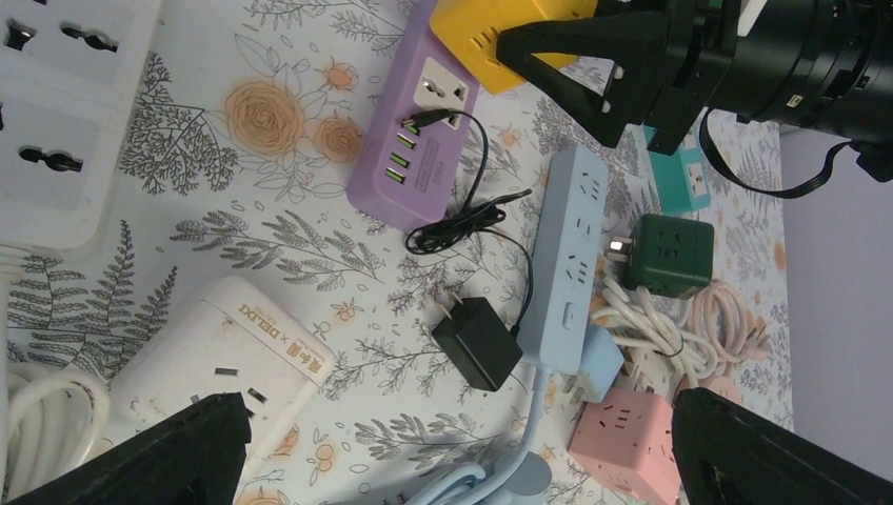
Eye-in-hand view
Input: If the teal power strip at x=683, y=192 were slid sideways to the farther side edge of the photo, which edge would it reach, left or right?
Output: left
Input: To pan the camera from the teal power strip toward the plug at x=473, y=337, which way should it not turn, left or right?
Output: right
Input: Calling sorted(objects, key=lambda o: o.y) on pixel coordinates with y pointing down, which is last, the plug or the teal power strip?
Output: the plug
Input: Which of the plug or the teal power strip could a straight wire from the camera reach using the shorter length?
Output: the plug
